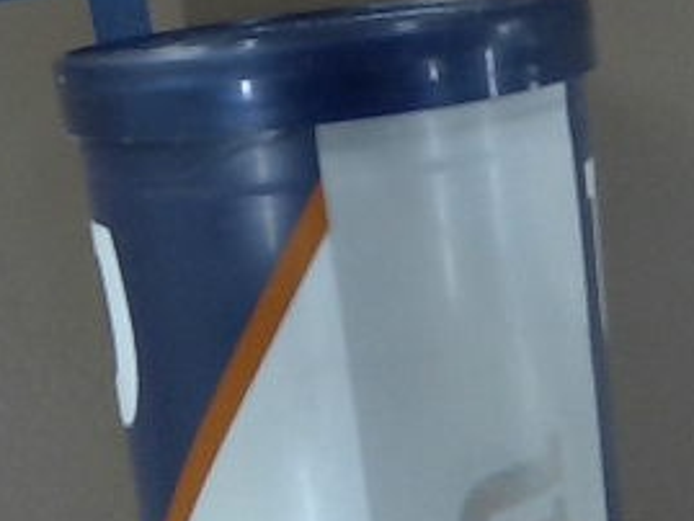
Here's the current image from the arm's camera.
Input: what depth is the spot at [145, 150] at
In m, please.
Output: ~0.146 m
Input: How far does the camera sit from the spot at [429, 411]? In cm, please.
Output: ~15.0 cm
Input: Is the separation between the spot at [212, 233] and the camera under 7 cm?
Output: No
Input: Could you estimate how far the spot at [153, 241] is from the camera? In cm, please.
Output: ~15.1 cm
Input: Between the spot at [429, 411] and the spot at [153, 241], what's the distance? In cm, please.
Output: ~4.0 cm
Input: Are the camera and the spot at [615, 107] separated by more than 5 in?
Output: Yes
